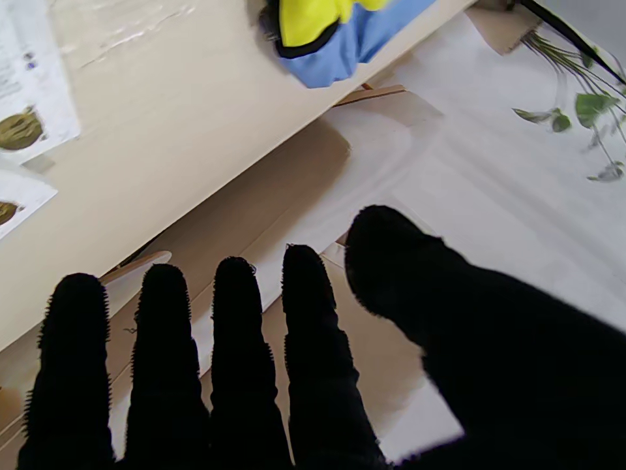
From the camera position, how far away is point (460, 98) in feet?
2.592

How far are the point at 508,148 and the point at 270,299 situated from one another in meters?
0.598

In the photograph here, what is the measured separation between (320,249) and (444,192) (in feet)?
0.967

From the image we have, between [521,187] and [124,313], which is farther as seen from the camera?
[521,187]

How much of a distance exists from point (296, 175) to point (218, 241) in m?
0.158

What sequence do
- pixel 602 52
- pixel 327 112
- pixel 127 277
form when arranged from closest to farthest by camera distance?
pixel 127 277 → pixel 327 112 → pixel 602 52

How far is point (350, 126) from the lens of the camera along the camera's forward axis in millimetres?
632

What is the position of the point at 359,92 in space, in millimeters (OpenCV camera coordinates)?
(87, -276, 703)

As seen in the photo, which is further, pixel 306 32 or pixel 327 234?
pixel 327 234

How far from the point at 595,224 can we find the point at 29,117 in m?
0.873

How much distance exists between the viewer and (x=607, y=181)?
787mm

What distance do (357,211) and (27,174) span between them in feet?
1.369

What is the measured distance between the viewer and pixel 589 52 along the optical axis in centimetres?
91.2

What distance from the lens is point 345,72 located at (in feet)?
1.089

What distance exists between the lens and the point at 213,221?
487mm

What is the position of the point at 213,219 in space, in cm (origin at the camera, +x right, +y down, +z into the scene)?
(-14.1, -2.2, 48.9)

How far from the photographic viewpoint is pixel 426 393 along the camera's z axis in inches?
18.54

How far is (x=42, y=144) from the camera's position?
0.185 metres

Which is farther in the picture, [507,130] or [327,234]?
[507,130]

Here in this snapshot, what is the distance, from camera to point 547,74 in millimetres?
889

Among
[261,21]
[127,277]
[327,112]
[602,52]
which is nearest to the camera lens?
[261,21]

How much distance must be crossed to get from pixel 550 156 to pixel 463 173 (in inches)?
8.74

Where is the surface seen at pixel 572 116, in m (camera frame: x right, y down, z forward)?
(0.568, -0.262, 0.850)
